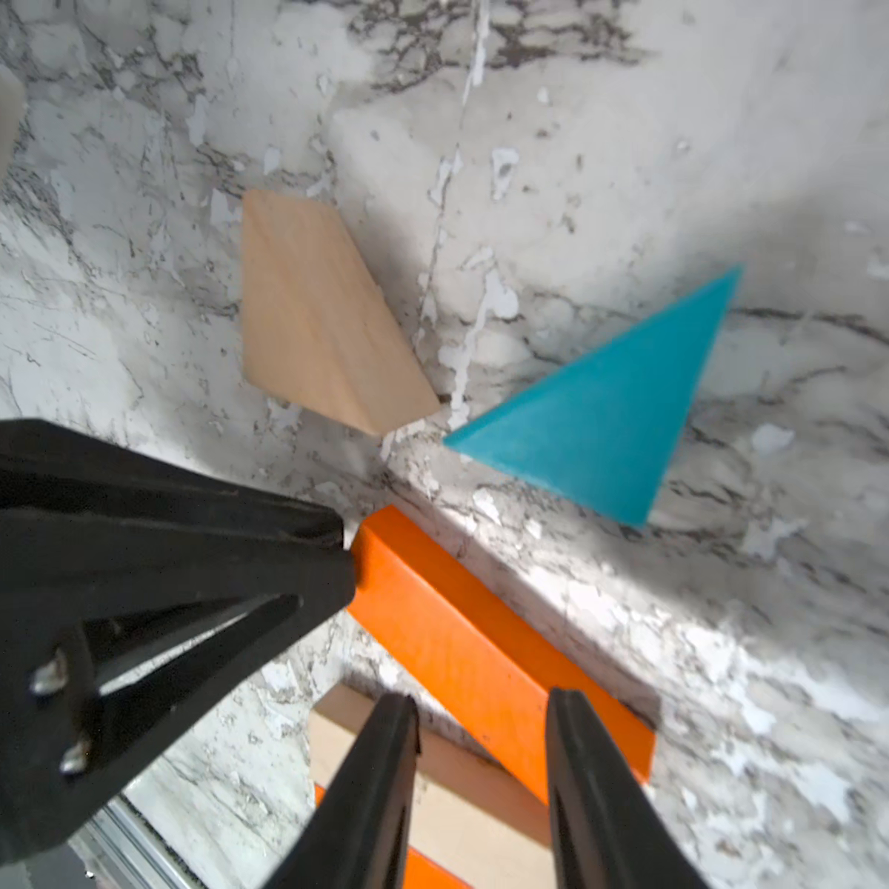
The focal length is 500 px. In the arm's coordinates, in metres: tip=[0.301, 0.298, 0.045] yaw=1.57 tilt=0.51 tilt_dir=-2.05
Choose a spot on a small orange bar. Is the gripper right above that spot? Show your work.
Small orange bar: at (456, 637)
Going straight down, the gripper lands at: (527, 635)
Error right in the image ≈ -0.017 m
Error up in the image ≈ -0.002 m
Image right, in the arm's axes = (cos(yaw), sin(yaw)) = (cos(1.57), sin(1.57)) = (0.001, 1.000)
Image up, in the arm's axes = (-sin(yaw), cos(yaw)) = (-1.000, 0.001)
Move = error right × image right + error up × image up = -0.017 × (0.001, 1.000) + (-0.002) × (-1.000, 0.001) = (0.002, -0.017) m
Goal = tip + move = (0.301, 0.298) + (0.002, -0.017) = (0.303, 0.281) m
Length of the move = √(0.002² + (-0.017)²) = 0.017 m
Lined up (within 0.02 m)? 0.017 < 0.02, so yes
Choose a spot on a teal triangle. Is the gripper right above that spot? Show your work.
Teal triangle: at (584, 433)
Going straight down, the gripper lands at: (527, 635)
Error right in the image ≈ 0.016 m
Error up in the image ≈ 0.054 m
Image right, in the arm's axes = (cos(yaw), sin(yaw)) = (cos(1.57), sin(1.57)) = (0.001, 1.000)
Image up, in the arm's axes = (-sin(yaw), cos(yaw)) = (-1.000, 0.001)
Move = error right × image right + error up × image up = 0.016 × (0.001, 1.000) + 0.054 × (-1.000, 0.001) = (-0.054, 0.016) m
Goal = tip + move = (0.301, 0.298) + (-0.054, 0.016) = (0.247, 0.314) m
Length of the move = √((-0.054)² + 0.016²) = 0.056 m
Lined up (within 0.02 m)? 0.056 ≥ 0.02, so no
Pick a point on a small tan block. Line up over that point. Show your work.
Small tan block: at (323, 341)
Going straight down, the gripper lands at: (527, 635)
Error right in the image ≈ -0.041 m
Error up in the image ≈ 0.066 m
Image right, in the arm's axes = (cos(yaw), sin(yaw)) = (cos(1.57), sin(1.57)) = (0.001, 1.000)
Image up, in the arm's axes = (-sin(yaw), cos(yaw)) = (-1.000, 0.001)
Move = error right × image right + error up × image up = -0.041 × (0.001, 1.000) + 0.066 × (-1.000, 0.001) = (-0.066, -0.041) m
Goal = tip + move = (0.301, 0.298) + (-0.066, -0.041) = (0.235, 0.257) m
Length of the move = √((-0.066)² + (-0.041)²) = 0.078 m
Lined up already (within 0.02 m)? 0.078 ≥ 0.02, so no
